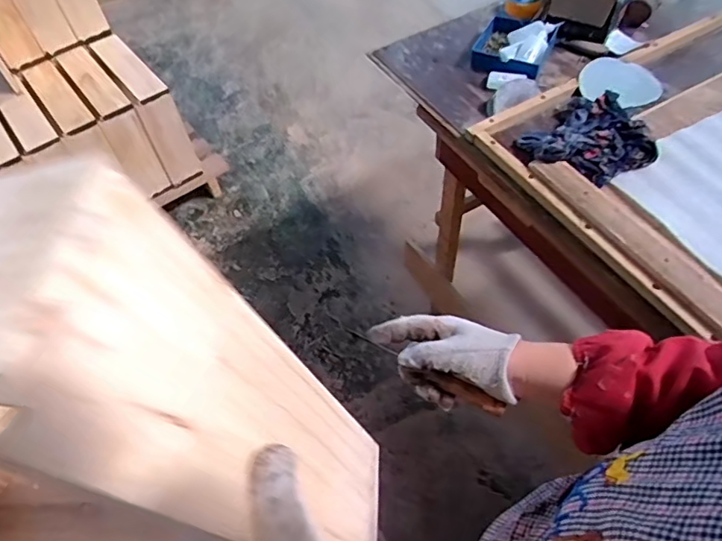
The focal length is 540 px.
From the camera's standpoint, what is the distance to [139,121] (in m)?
1.653

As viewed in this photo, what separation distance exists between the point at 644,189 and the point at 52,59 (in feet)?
5.915

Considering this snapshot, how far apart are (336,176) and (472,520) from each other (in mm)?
1324

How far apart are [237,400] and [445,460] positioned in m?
1.215

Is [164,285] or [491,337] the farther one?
[491,337]

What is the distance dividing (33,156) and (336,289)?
3.083 feet

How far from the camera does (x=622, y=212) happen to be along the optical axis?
810mm

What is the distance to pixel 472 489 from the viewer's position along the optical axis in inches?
52.53

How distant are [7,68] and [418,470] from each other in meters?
1.682

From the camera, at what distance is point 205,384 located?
0.831 feet

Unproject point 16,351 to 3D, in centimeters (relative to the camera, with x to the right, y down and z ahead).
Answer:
(-10.6, 2.5, 16.5)

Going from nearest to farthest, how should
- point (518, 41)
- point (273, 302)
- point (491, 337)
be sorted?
point (491, 337), point (518, 41), point (273, 302)

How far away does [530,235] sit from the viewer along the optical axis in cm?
95.1

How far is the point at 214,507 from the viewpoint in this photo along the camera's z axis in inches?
9.61

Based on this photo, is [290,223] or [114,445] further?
[290,223]

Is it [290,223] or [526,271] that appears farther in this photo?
[290,223]

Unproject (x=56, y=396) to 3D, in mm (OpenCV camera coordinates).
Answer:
(-99, 41, 173)

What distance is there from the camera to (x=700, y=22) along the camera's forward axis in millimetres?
1075

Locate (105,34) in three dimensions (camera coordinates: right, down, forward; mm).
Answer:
(-860, -795, 1803)

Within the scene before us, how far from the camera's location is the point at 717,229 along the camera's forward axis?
2.567ft

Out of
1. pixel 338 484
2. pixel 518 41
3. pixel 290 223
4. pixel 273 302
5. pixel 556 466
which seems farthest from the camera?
pixel 290 223

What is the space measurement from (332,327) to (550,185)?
3.071ft

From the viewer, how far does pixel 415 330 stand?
527mm
